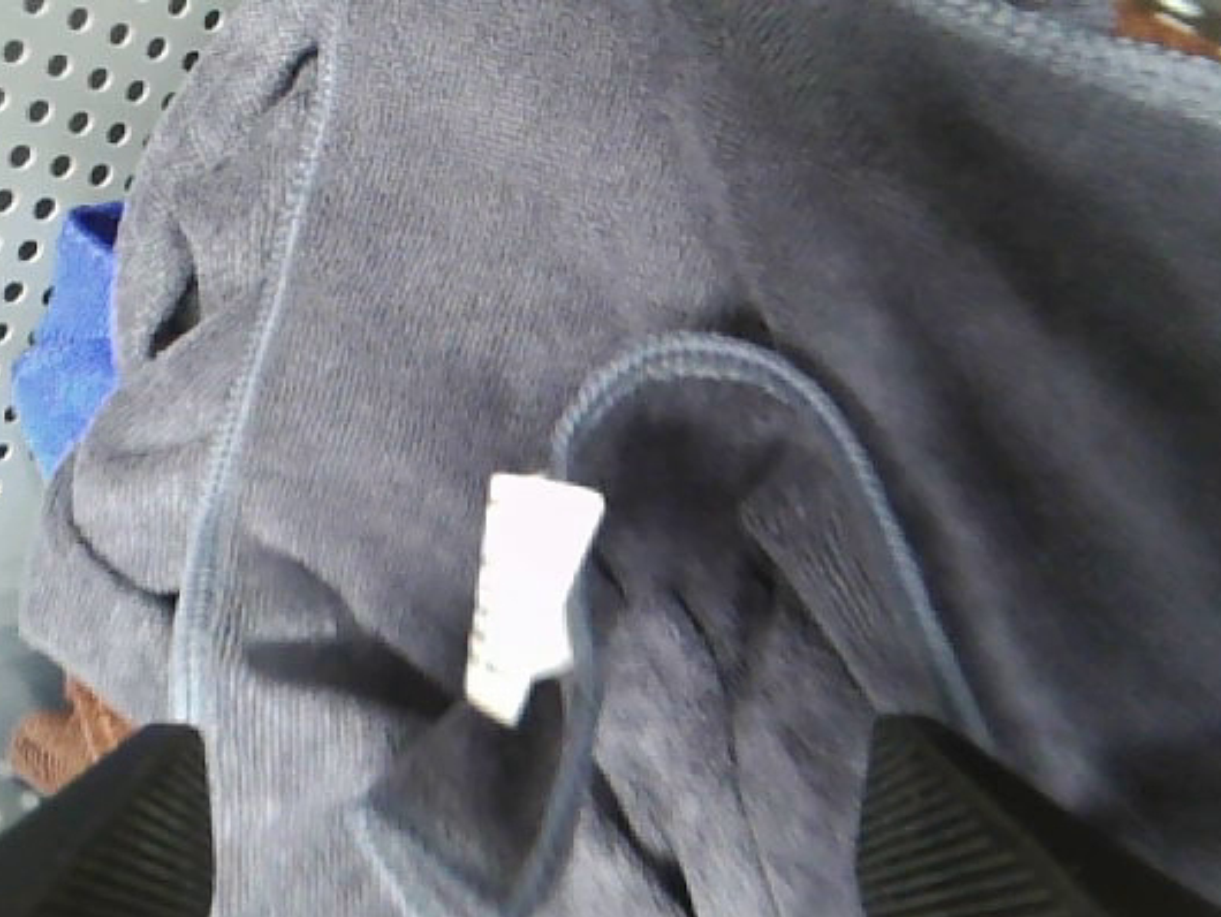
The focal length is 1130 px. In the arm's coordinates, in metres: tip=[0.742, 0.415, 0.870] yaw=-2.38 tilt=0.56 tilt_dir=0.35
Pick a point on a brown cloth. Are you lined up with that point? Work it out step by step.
Brown cloth: at (67, 740)
Spot straight below the gripper: (733, 655)
Error right in the image ~ -0.139 m
Error up in the image ~ -0.036 m
Image right, in the arm's axes = (cos(yaw), sin(yaw)) = (cos(-2.38), sin(-2.38)) = (-0.724, -0.690)
Image up, in the arm's axes = (-sin(yaw), cos(yaw)) = (0.690, -0.724)
Move = error right * image right + error up * image up = -0.139 * (-0.724, -0.690) + (-0.036) * (0.690, -0.724) = (0.076, 0.122) m
Target = tip + move = (0.742, 0.415) + (0.076, 0.122) = (0.818, 0.537) m
Distance to move = sqrt(0.076**2 + 0.122**2) = 0.144 m
Lined up (within 0.02 m)? 0.144 >= 0.02, so no
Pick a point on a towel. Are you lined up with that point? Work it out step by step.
Towel: at (489, 302)
Spot straight below the gripper: (733, 655)
Error right in the image ~ -0.050 m
Error up in the image ~ 0.055 m
Image right, in the arm's axes = (cos(yaw), sin(yaw)) = (cos(-2.38), sin(-2.38)) = (-0.724, -0.690)
Image up, in the arm's axes = (-sin(yaw), cos(yaw)) = (0.690, -0.724)
Move = error right * image right + error up * image up = -0.050 * (-0.724, -0.690) + 0.055 * (0.690, -0.724) = (0.074, -0.005) m
Target = tip + move = (0.742, 0.415) + (0.074, -0.005) = (0.816, 0.410) m
Distance to move = sqrt(0.074**2 + (-0.005)**2) = 0.074 m
Lined up (within 0.02 m)? 0.074 >= 0.02, so no
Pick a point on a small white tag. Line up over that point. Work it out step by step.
Small white tag: at (528, 586)
Spot straight below the gripper: (733, 655)
Error right in the image ~ -0.008 m
Error up in the image ~ 0.020 m
Image right, in the arm's axes = (cos(yaw), sin(yaw)) = (cos(-2.38), sin(-2.38)) = (-0.724, -0.690)
Image up, in the arm's axes = (-sin(yaw), cos(yaw)) = (0.690, -0.724)
Move = error right * image right + error up * image up = -0.008 * (-0.724, -0.690) + 0.020 * (0.690, -0.724) = (0.020, -0.009) m
Target = tip + move = (0.742, 0.415) + (0.020, -0.009) = (0.762, 0.406) m
Distance to move = sqrt(0.020**2 + (-0.009)**2) = 0.022 m
Lined up before the move (within 0.02 m)? 0.022 >= 0.02, so no
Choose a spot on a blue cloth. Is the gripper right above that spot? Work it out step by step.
Blue cloth: at (77, 337)
Spot straight below the gripper: (733, 655)
Error right in the image ~ -0.159 m
Error up in the image ~ 0.046 m
Image right, in the arm's axes = (cos(yaw), sin(yaw)) = (cos(-2.38), sin(-2.38)) = (-0.724, -0.690)
Image up, in the arm's axes = (-sin(yaw), cos(yaw)) = (0.690, -0.724)
Move = error right * image right + error up * image up = -0.159 * (-0.724, -0.690) + 0.046 * (0.690, -0.724) = (0.147, 0.076) m
Target = tip + move = (0.742, 0.415) + (0.147, 0.076) = (0.889, 0.491) m
Distance to move = sqrt(0.147**2 + 0.076**2) = 0.165 m
Lined up (within 0.02 m)? 0.165 >= 0.02, so no
